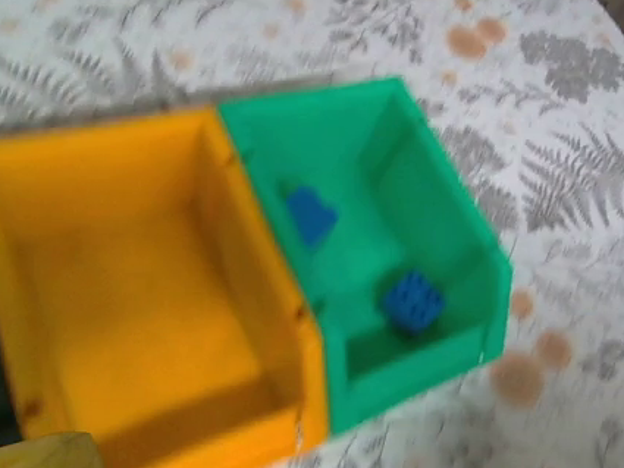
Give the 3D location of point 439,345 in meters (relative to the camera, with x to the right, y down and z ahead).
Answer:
(0.072, 0.063, 0.314)

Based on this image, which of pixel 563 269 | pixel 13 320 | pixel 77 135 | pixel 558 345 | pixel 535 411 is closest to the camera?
pixel 13 320

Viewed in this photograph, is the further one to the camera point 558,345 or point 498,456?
point 558,345

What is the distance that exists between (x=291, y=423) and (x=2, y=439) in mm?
120

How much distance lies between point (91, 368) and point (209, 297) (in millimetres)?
72

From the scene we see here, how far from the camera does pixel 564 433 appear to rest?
355mm

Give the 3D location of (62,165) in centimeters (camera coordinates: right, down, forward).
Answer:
(-11.9, -3.3, 28.8)

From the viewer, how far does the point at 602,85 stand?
53.5cm

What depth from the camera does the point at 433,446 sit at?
0.33 m

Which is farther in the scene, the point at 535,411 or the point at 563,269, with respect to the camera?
the point at 563,269

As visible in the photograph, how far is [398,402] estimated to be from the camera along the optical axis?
30.9cm

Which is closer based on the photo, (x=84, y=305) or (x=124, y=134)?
(x=124, y=134)

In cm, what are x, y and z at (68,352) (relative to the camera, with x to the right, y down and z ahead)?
(-12.5, 6.2, 30.8)

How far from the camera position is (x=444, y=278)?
0.35m

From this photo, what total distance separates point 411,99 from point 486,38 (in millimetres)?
222

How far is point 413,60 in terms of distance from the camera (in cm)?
48.2

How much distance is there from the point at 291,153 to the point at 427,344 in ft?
0.49

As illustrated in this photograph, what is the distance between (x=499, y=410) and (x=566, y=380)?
0.06 meters

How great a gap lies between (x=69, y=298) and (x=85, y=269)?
0.061 feet

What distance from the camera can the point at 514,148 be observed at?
0.46 metres

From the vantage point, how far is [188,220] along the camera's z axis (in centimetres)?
35.7

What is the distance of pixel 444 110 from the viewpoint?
463 mm

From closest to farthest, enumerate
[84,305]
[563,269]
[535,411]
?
[84,305]
[535,411]
[563,269]
